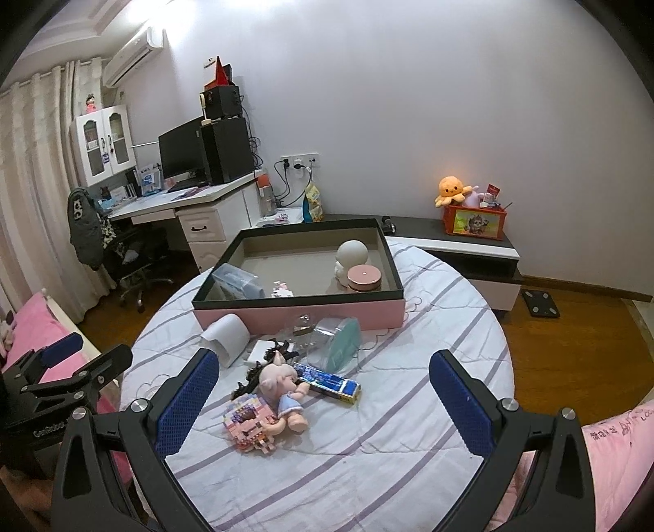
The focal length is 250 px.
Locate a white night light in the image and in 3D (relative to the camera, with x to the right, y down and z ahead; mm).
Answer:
[352, 253], at (43, -38, 357)

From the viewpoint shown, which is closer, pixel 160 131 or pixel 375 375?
pixel 375 375

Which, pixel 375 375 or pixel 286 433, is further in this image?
pixel 375 375

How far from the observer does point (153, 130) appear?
59.72 inches

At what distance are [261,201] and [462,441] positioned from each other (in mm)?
1546

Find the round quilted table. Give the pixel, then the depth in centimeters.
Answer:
(368, 450), 18.9 centimeters

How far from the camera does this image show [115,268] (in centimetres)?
141.8

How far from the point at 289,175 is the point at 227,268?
4.205 ft

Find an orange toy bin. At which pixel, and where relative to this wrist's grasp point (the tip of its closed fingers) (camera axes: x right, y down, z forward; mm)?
(476, 221), offset (779, -338, 951)

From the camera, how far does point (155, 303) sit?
1.655 m

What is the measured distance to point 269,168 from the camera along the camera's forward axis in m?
1.483

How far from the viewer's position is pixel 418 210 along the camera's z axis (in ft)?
4.463

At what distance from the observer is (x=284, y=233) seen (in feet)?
1.637

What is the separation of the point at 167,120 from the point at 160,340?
2.028m

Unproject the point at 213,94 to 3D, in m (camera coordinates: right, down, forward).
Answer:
(-0.593, -1.022, 1.009)

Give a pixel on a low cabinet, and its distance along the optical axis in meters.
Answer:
(462, 249), 1.041 meters

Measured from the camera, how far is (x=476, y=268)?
1.072m

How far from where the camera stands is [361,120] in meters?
1.166

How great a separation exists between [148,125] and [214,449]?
2.449 m

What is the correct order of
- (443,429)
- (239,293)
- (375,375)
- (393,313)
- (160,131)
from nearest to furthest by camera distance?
(443,429)
(375,375)
(393,313)
(239,293)
(160,131)

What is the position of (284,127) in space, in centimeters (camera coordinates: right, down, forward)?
(-22.6, -92.0, 130.1)

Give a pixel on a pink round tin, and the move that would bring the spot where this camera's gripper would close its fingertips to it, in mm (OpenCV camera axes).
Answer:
(363, 278), offset (51, -39, 187)

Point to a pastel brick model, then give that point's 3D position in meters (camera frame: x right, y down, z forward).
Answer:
(249, 421), at (-0.067, 0.130, 0.200)
